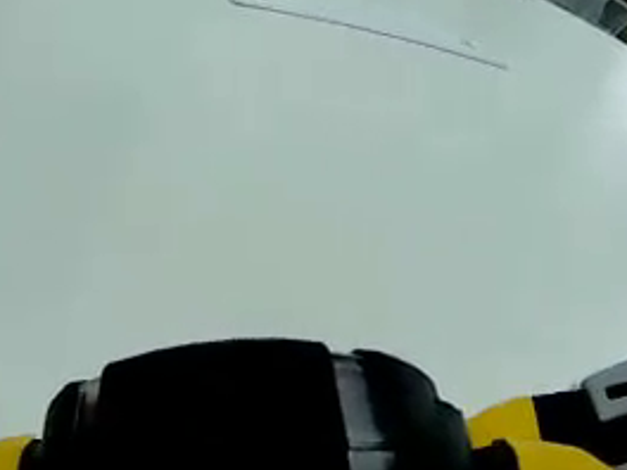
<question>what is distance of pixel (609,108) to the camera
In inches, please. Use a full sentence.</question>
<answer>Pixel (609,108) is at a depth of 22.2 inches.</answer>
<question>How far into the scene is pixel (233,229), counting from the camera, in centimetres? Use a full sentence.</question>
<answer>From the viewpoint of this photo, pixel (233,229) is 20.4 centimetres away.</answer>
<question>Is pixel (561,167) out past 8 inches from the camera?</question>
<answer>Yep.</answer>
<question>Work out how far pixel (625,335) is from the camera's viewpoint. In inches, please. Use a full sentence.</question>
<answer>In this image, the depth of pixel (625,335) is roughly 9.6 inches.</answer>
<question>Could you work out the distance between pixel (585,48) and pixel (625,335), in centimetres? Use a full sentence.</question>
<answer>The distance of pixel (585,48) from pixel (625,335) is about 78.2 centimetres.</answer>
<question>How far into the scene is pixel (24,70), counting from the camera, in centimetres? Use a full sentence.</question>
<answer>Pixel (24,70) is at a depth of 23.1 centimetres.</answer>
